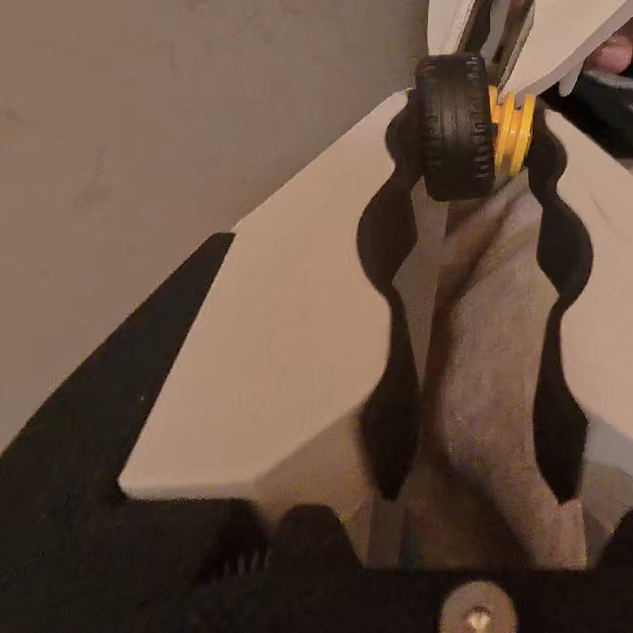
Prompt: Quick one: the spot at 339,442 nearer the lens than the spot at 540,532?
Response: Yep.

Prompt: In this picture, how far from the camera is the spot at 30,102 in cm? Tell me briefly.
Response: Maybe 16.2cm.

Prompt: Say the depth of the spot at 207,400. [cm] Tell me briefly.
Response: Around 8.0cm.

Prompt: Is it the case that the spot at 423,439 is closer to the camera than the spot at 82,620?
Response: Nope.

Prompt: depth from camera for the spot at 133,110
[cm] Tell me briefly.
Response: Roughly 17.1cm from the viewpoint.

